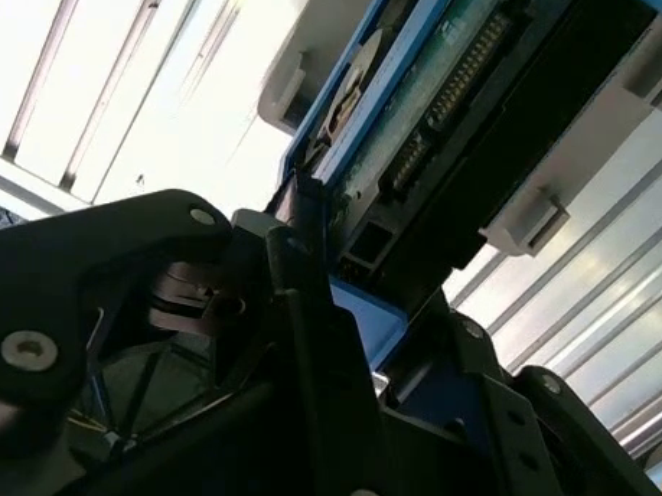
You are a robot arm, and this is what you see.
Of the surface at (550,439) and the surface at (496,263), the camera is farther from the surface at (496,263).
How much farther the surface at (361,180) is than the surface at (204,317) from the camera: 1.0 inches.
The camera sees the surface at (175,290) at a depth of 4.3 inches.
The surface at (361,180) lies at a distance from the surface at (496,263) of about 11.7 inches.
